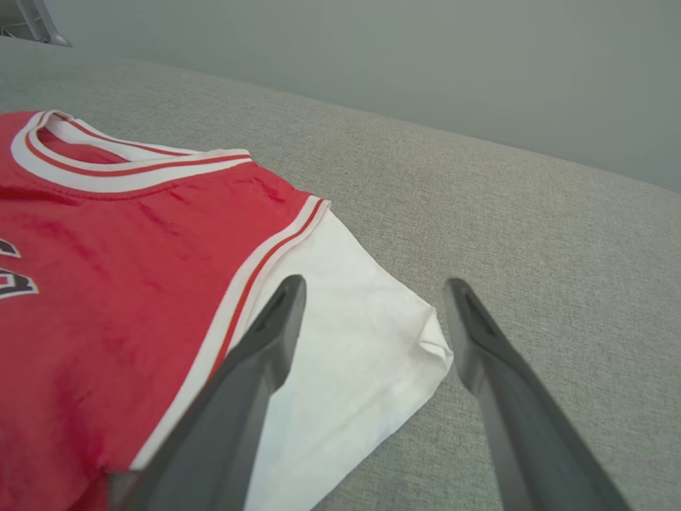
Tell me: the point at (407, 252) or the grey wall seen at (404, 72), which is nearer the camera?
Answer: The point at (407, 252).
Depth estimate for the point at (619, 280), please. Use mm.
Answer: 223 mm.
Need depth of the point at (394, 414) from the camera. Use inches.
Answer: 6.2 in.
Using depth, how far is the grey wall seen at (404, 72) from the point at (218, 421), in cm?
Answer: 52.6 cm.
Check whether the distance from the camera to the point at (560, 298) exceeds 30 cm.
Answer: No.
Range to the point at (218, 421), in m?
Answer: 0.063 m.
